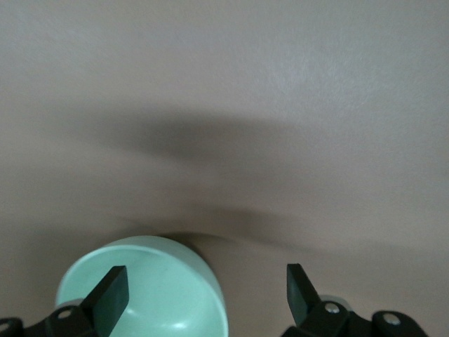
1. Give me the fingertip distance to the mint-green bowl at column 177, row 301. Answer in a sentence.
The Euclidean distance from the gripper fingertips to the mint-green bowl at column 177, row 301 is 11.0 cm.
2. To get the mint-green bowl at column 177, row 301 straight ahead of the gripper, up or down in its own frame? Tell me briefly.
Move the gripper down.
